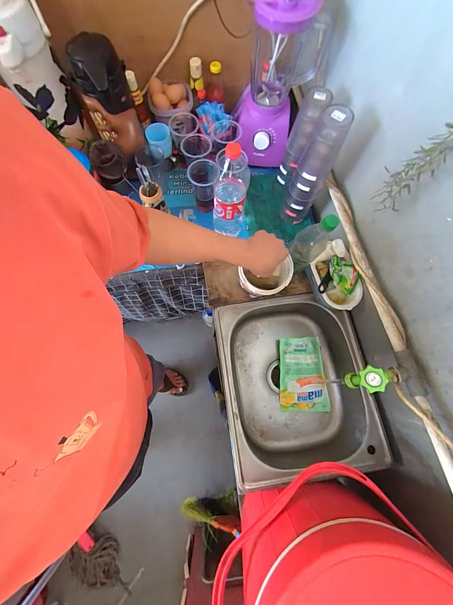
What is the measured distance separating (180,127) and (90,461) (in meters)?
0.89

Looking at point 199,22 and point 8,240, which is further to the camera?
point 199,22

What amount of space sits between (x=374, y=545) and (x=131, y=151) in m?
1.03

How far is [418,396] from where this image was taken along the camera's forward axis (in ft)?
1.66

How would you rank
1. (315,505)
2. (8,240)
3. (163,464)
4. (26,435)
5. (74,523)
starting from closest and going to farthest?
(8,240) < (26,435) < (74,523) < (315,505) < (163,464)

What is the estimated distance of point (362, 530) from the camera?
1.478ft

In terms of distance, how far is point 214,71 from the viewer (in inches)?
28.08

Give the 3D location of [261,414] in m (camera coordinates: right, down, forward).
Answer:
(0.110, 0.353, 0.820)

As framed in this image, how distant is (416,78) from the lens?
426mm

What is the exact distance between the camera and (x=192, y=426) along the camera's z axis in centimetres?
133.1

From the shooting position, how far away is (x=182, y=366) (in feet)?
4.60

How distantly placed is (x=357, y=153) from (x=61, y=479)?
80.6 centimetres

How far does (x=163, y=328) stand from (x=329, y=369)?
0.95m

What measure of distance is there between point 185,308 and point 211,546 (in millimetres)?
872

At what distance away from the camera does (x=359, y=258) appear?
60.4cm

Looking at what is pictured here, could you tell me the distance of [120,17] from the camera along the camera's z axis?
23.17 inches

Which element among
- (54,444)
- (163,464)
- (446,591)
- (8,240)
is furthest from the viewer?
(163,464)

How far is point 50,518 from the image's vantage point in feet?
0.86

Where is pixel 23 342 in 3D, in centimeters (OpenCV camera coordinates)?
(-13.7, 2.7, 16.6)

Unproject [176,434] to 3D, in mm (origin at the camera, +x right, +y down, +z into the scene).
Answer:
(-259, 674, 1319)

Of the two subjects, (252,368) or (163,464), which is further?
(163,464)

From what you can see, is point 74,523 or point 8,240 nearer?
point 8,240

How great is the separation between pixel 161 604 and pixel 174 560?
150 mm
